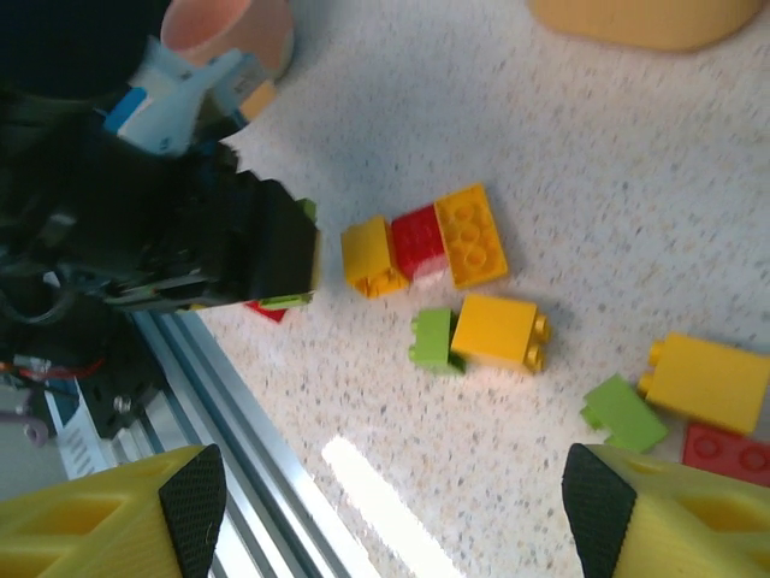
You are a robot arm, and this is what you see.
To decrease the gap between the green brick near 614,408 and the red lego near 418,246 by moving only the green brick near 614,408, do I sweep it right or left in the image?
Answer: Left
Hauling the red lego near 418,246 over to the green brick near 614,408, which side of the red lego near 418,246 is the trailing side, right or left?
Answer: Left
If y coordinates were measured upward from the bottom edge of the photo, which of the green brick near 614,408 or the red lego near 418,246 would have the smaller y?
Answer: The green brick
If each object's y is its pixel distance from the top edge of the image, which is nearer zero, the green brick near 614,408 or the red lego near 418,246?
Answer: The red lego
